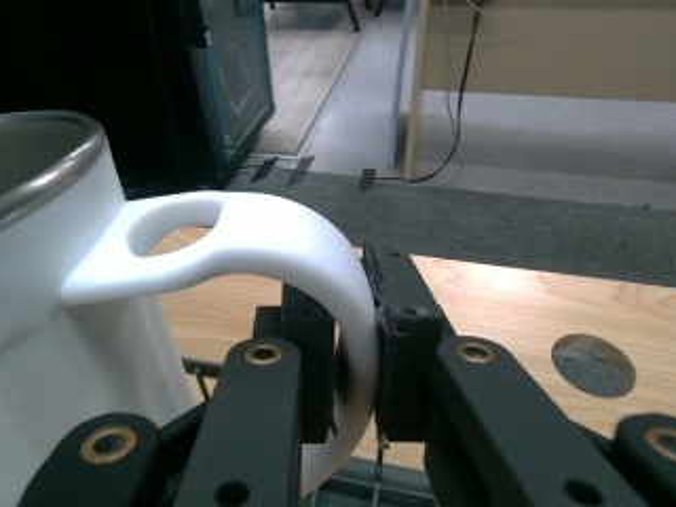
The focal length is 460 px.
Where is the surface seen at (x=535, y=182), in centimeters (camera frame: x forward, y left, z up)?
(169.1, -70.1, 25.3)

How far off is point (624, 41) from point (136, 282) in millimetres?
1576

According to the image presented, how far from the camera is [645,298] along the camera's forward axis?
359 millimetres

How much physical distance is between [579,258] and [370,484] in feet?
4.466

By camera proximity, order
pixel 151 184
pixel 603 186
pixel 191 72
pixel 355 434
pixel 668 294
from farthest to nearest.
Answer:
pixel 603 186, pixel 151 184, pixel 191 72, pixel 668 294, pixel 355 434

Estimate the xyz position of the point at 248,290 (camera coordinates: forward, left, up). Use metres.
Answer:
(0.372, 0.074, -0.030)

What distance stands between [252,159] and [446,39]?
852 millimetres

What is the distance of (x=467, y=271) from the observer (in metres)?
0.384

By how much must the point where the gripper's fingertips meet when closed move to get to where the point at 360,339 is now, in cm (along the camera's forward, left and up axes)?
(-3.2, -0.3, -0.8)

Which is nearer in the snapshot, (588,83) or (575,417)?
(575,417)

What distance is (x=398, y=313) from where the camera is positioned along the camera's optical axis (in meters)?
0.076

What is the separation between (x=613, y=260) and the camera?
1.382 meters

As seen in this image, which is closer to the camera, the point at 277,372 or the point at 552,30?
the point at 277,372

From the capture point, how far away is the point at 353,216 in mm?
1549

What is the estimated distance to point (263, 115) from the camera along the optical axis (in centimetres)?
193.2

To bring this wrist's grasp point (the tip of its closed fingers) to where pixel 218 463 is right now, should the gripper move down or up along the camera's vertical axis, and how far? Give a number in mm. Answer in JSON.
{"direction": "down", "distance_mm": 17}

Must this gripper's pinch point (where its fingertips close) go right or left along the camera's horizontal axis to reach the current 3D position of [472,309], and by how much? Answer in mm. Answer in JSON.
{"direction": "right", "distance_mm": 99}

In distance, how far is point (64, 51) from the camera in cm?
122.4

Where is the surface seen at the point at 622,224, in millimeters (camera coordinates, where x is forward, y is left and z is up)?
(1502, -889, 90)

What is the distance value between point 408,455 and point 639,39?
4.764ft

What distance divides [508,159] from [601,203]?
1.227ft

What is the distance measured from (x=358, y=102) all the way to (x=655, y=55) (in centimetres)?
119.7

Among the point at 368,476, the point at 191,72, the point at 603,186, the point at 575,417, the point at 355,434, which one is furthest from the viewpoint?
the point at 603,186

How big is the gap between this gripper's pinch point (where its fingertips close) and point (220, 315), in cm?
26.0

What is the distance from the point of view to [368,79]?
242.6 cm

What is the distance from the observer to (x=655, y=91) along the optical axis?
1.368 meters

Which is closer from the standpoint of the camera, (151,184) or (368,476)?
(368,476)
